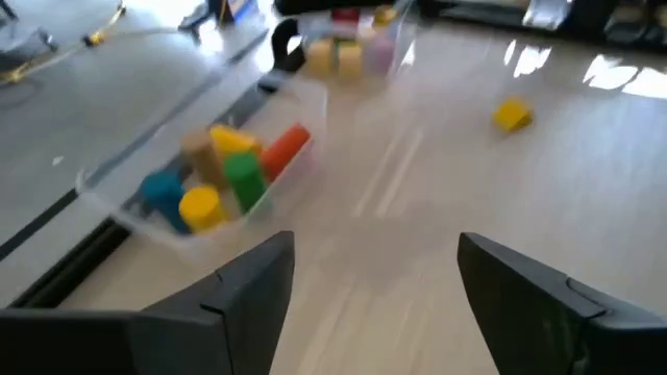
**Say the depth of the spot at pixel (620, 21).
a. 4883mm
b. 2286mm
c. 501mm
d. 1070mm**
c. 501mm

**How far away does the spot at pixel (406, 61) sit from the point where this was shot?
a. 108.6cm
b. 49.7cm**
b. 49.7cm

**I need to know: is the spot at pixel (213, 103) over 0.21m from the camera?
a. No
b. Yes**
b. Yes

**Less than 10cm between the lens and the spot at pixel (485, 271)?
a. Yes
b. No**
a. Yes

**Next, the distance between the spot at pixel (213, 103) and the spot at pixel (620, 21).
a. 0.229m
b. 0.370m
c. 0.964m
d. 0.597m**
d. 0.597m

